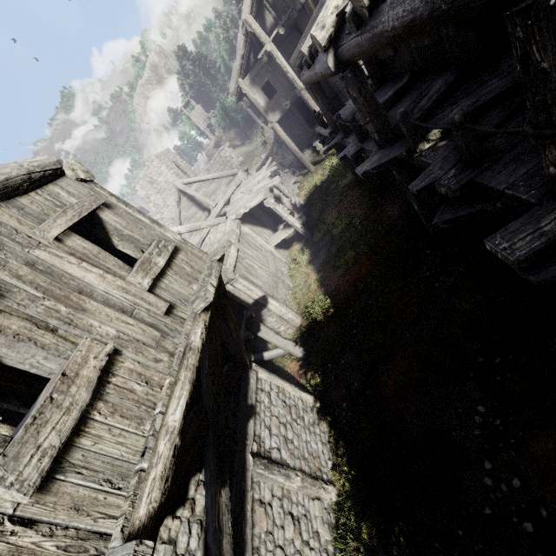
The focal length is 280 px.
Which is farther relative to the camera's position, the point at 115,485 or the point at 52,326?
the point at 52,326

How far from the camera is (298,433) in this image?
7.27 metres

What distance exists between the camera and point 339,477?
23.0 feet

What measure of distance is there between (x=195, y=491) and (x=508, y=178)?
655cm

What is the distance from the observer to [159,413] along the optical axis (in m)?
2.79

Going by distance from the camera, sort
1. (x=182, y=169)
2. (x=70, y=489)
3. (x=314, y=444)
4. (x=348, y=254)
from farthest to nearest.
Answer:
1. (x=182, y=169)
2. (x=348, y=254)
3. (x=314, y=444)
4. (x=70, y=489)

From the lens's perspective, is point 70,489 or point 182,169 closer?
point 70,489

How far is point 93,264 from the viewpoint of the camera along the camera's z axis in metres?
3.58

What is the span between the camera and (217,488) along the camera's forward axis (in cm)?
410

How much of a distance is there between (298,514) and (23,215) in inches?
278

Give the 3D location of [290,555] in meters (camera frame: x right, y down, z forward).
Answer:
(0.23, 5.09, 5.10)

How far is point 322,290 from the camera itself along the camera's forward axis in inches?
483

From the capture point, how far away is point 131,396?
282cm

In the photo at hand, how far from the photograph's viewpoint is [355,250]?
37.3ft

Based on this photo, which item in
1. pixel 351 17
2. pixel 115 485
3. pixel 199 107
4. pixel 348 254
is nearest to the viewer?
pixel 115 485

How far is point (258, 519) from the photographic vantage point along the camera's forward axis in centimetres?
510

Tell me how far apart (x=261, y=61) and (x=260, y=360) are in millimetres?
18340

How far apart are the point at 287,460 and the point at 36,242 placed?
6.39 metres

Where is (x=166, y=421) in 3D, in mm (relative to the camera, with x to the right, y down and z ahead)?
(-1133, 1459, 2820)

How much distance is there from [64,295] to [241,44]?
20.3m

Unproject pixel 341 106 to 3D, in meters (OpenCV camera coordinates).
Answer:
(4.84, -13.02, 21.09)

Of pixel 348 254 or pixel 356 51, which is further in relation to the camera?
pixel 348 254

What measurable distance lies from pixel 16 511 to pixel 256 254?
508 inches
